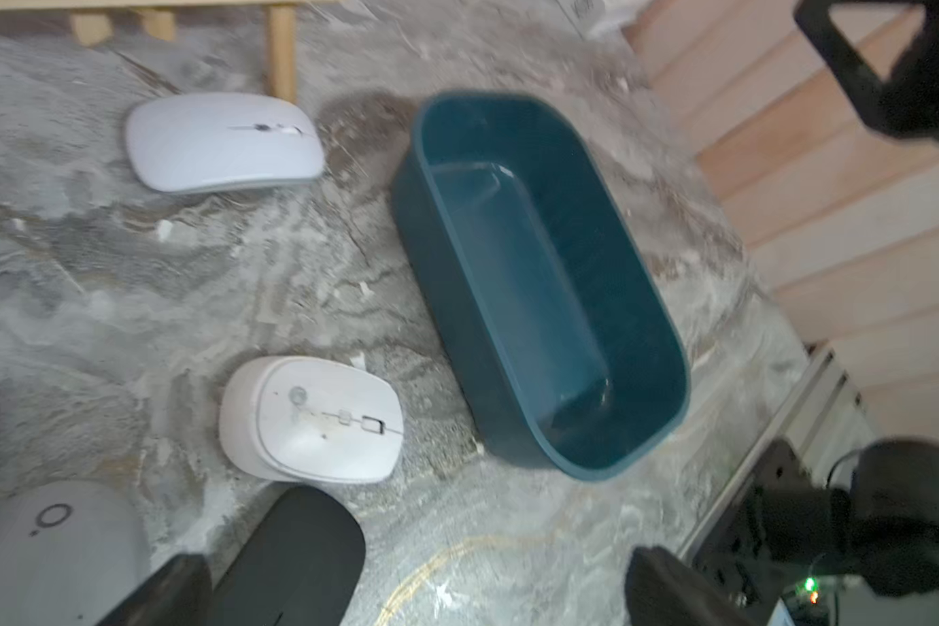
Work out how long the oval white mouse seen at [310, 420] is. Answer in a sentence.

The overall length of the oval white mouse seen at [310, 420] works out to 3.8 in.

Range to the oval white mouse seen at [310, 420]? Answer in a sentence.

Relative to the camera, the oval white mouse seen at [310, 420] sits at a depth of 8.8 in.

